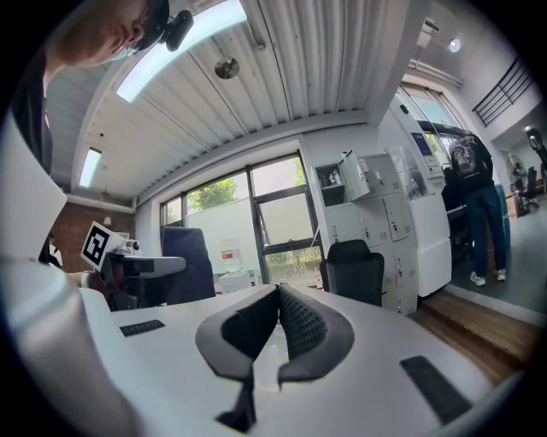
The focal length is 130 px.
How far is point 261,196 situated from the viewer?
2.115 m

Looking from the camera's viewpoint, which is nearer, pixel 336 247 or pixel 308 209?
pixel 336 247

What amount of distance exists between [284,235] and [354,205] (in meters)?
1.217

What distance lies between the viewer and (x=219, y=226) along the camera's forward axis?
7.608 feet

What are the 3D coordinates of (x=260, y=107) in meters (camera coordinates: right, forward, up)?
(-0.198, 1.466, 1.592)

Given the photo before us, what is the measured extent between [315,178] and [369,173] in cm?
56.9

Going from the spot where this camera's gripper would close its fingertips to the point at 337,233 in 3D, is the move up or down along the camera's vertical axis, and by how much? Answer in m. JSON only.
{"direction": "down", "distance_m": 0.057}

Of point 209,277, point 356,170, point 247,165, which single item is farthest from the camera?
point 247,165

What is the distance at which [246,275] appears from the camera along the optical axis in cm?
167.5

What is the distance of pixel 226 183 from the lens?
2395 mm

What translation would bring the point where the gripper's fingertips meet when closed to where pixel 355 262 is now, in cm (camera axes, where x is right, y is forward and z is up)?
(67.1, 83.6, -28.4)

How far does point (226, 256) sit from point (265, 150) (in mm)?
1713

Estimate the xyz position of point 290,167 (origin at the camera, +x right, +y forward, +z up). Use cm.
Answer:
(27.4, 215.0, 93.9)

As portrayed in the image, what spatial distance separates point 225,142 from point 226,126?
358 millimetres

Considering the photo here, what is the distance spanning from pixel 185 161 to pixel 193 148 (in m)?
0.419

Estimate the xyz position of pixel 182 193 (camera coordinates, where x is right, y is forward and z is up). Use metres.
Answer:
(-2.150, 2.634, 0.663)

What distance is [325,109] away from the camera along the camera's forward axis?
156.7 centimetres

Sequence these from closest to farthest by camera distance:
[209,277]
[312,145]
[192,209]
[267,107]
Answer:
[209,277], [267,107], [312,145], [192,209]

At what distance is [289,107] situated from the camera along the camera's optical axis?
1512mm

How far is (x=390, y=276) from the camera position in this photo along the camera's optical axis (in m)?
0.952

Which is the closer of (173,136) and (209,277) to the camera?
(209,277)

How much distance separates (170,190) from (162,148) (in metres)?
1.045

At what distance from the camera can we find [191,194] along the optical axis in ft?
8.628

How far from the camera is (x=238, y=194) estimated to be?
230.7 centimetres

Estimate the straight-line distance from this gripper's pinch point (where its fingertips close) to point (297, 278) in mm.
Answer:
2052

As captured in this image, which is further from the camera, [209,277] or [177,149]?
[177,149]

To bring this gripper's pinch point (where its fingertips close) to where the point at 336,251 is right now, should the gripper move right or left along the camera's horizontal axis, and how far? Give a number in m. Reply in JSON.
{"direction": "right", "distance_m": 0.537}
